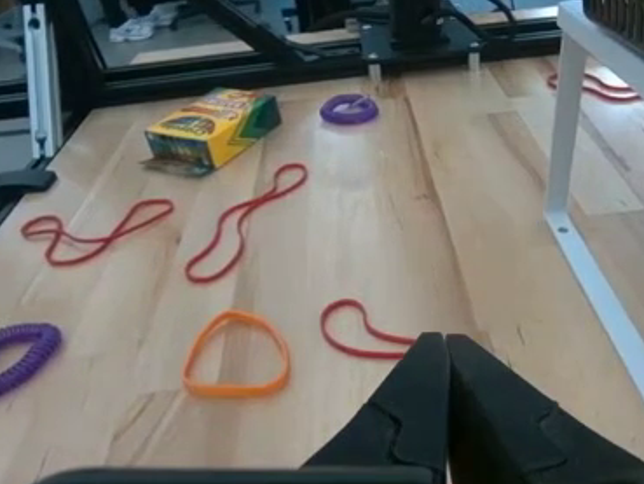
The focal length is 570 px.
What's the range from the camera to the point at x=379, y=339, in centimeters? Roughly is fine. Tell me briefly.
The point at x=379, y=339 sits 30 centimeters from the camera.
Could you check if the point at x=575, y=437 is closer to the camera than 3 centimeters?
no
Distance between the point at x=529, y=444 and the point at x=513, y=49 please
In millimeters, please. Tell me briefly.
From the point at x=529, y=444 to the point at x=513, y=49 it is 621 millimeters.
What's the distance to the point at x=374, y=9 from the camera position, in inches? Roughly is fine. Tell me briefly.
The camera sees the point at x=374, y=9 at a depth of 27 inches.
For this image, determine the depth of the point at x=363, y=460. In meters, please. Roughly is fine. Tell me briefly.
In camera coordinates, the point at x=363, y=460 has a depth of 0.06 meters.
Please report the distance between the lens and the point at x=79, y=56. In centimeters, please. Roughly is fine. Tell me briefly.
In this image, the depth of the point at x=79, y=56 is roughly 62 centimeters.
